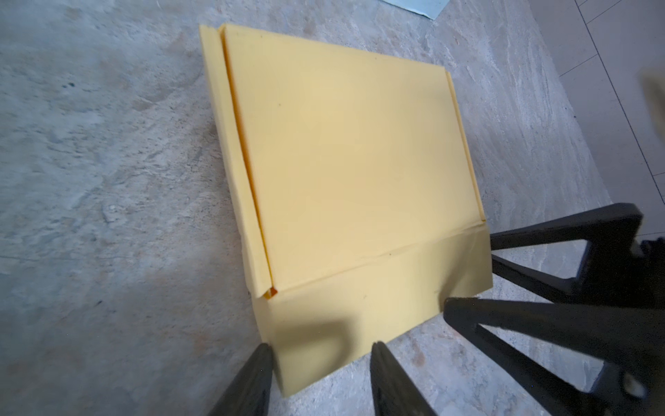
Operator: Distance, the narrow side strip at (x=234, y=161) to pixel (x=383, y=328) in inches? Just the number.
Robot: 3.8
Operator: Distance, pixel (x=226, y=287) to pixel (x=478, y=395) in inches? Just the number.
Robot: 8.0
Operator: Distance, pixel (x=343, y=181) to pixel (x=159, y=214) in inches? Just the number.
Robot: 3.5
Operator: Distance, pixel (x=360, y=196) to pixel (x=445, y=243) in inches? Just the number.
Robot: 2.4
Operator: Figure out whether pixel (x=383, y=328) or the narrow side strip at (x=234, y=161) is nearer the camera.
Robot: narrow side strip at (x=234, y=161)
